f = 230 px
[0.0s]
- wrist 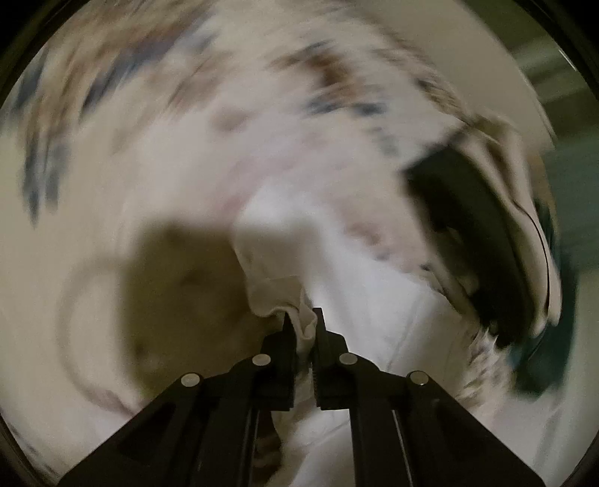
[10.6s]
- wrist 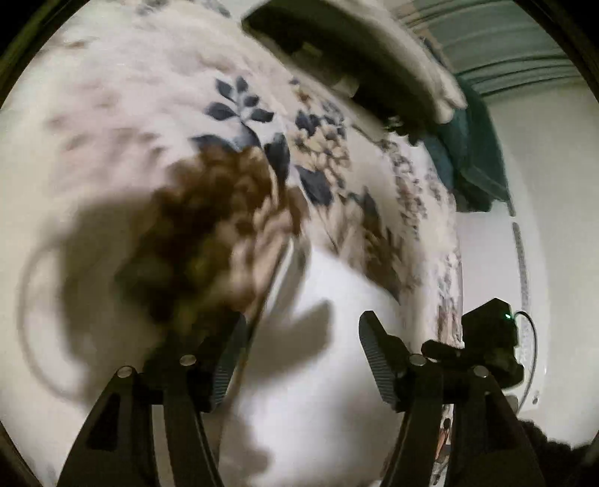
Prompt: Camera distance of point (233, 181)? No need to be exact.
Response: Approx. 6 in.

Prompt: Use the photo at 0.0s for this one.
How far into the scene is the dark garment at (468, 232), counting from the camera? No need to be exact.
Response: Approx. 9 in.

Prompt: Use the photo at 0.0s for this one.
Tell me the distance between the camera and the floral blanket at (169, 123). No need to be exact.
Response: Approx. 5 in.

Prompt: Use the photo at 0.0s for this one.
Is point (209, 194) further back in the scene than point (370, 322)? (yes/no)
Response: No.

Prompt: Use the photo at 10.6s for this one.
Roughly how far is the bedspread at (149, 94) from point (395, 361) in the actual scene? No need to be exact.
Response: Approx. 8 in.

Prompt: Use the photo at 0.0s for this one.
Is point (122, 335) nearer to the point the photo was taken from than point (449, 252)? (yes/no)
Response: Yes.

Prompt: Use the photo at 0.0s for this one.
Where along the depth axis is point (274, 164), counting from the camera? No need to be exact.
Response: Approx. 6 in.

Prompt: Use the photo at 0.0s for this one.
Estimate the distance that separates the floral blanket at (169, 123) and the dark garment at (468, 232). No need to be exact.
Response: Approx. 12 in.

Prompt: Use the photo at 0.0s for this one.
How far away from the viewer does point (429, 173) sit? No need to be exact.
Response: Approx. 9 in.

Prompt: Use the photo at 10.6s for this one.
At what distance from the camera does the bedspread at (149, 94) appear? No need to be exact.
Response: Approx. 4 in.

